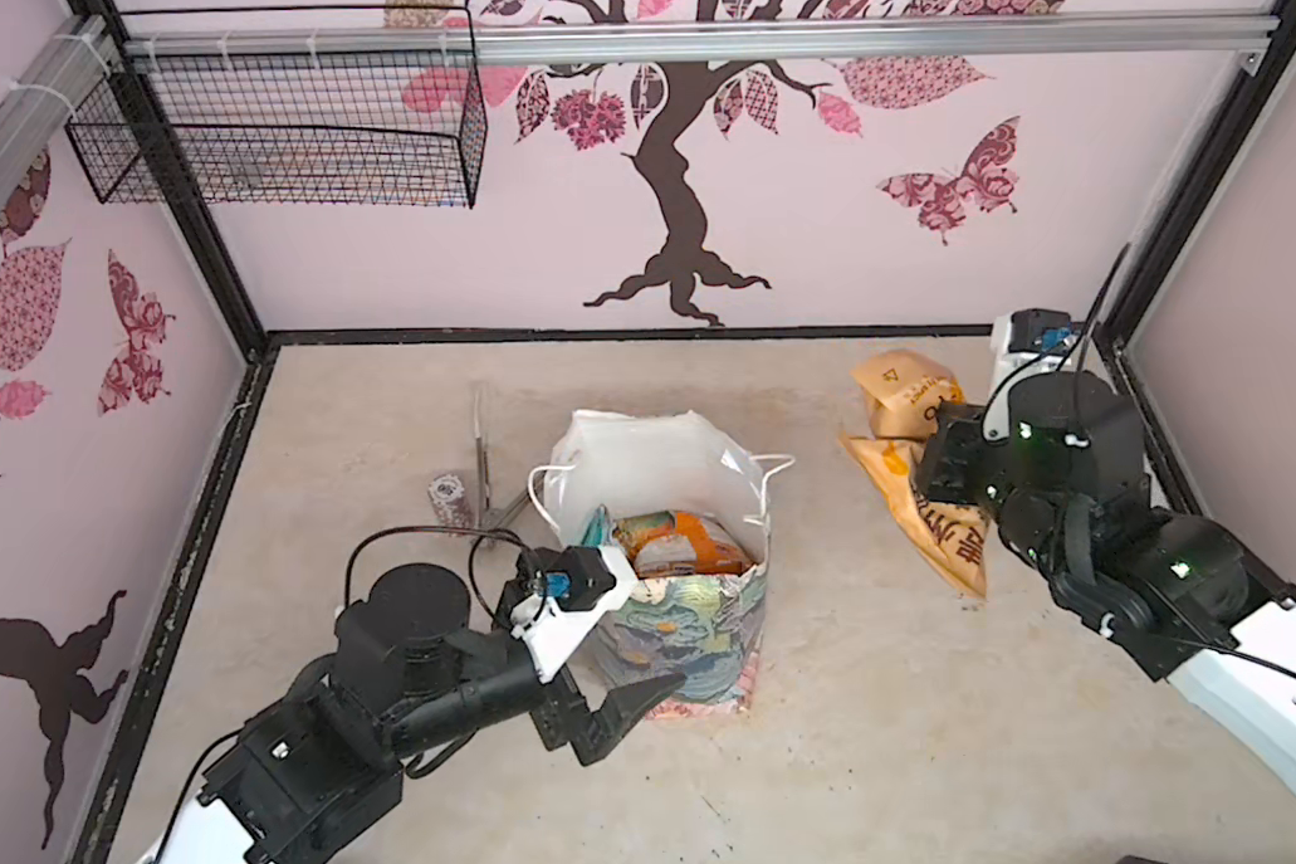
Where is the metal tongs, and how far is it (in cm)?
(480, 452), 109.5 cm
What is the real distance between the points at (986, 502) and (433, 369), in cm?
79.8
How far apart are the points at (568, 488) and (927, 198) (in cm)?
61.9
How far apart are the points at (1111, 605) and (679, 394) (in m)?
0.73
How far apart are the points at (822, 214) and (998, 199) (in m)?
0.22
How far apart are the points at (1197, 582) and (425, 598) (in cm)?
42.2
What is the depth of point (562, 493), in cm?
84.1
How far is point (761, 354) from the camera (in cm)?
122.8
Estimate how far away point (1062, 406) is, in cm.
51.9
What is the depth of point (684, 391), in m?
1.18
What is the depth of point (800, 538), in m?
1.03
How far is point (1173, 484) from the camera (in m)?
1.14
